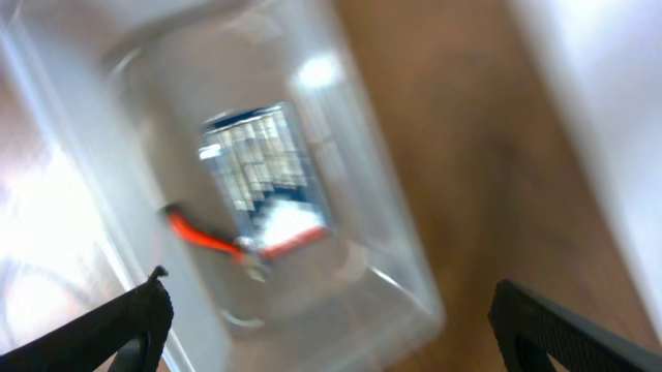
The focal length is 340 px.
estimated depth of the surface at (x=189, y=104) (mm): 320
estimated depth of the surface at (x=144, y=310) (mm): 84
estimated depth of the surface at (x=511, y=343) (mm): 84
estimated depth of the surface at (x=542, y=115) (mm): 407
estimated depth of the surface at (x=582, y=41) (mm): 319
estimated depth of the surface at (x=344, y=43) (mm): 354
